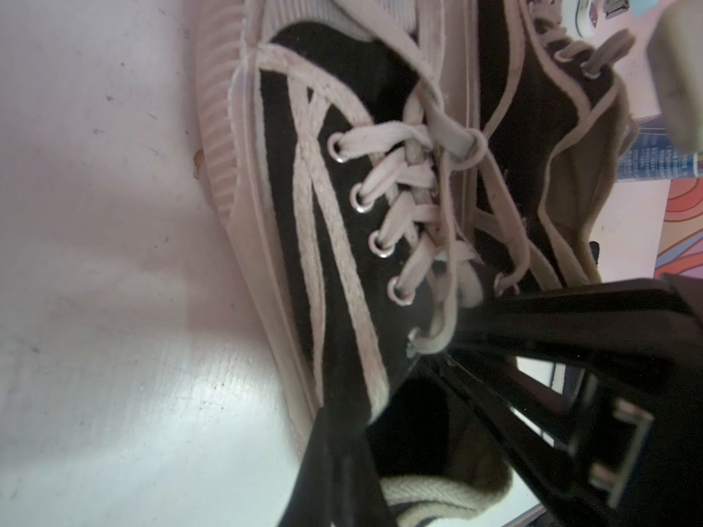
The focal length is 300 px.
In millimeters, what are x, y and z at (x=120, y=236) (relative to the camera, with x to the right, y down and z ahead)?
(-80, -9, 96)

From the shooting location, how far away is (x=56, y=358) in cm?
9.0

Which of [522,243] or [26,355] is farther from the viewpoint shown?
[522,243]

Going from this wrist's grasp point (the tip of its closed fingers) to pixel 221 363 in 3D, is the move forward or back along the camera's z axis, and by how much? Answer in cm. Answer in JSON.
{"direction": "forward", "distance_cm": 2.7}

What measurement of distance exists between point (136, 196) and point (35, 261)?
34mm

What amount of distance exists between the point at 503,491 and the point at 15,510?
0.568 ft

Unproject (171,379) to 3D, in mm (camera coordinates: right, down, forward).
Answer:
(-71, 43, 112)

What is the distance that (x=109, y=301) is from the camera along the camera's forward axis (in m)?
0.096

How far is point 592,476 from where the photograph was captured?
0.096 m

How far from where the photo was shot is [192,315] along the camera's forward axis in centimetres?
11.3

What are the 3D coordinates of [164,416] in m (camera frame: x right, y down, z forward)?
(-0.074, 0.056, 0.111)

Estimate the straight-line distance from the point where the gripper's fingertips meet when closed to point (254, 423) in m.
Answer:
0.059

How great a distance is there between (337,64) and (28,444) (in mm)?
149

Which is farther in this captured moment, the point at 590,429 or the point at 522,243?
the point at 522,243

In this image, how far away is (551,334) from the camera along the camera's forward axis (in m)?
0.099

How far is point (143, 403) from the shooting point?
0.107m

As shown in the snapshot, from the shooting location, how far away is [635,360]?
0.282 feet

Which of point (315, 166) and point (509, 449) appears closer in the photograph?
point (315, 166)

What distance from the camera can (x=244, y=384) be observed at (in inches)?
5.13

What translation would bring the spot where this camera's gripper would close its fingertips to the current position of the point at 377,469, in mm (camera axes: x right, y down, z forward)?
(17, 27, 23)

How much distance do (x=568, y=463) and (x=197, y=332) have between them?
0.454 feet

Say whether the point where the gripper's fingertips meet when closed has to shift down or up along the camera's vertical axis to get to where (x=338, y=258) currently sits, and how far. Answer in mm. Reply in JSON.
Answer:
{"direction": "up", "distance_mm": 51}

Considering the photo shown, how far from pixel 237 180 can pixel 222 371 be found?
79mm

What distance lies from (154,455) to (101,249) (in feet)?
0.253

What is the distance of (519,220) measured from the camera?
12.6 centimetres
